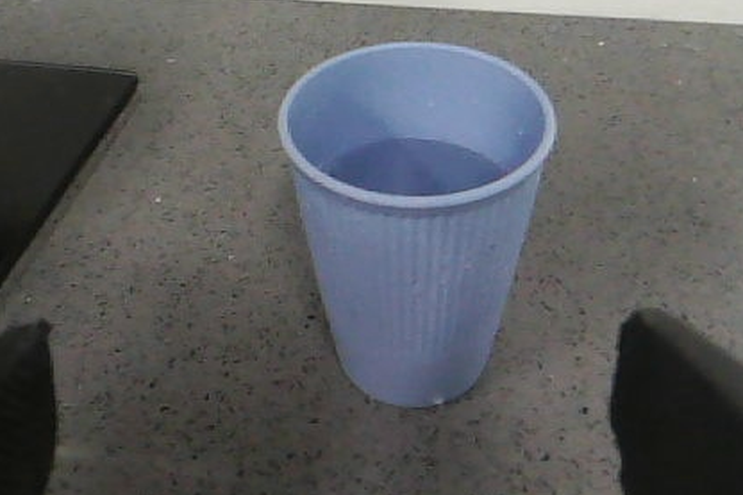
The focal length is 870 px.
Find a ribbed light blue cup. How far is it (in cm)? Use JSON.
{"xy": [417, 249], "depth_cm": 24.3}
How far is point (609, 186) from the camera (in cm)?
40.0
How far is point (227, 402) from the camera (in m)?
0.314
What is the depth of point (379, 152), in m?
0.296
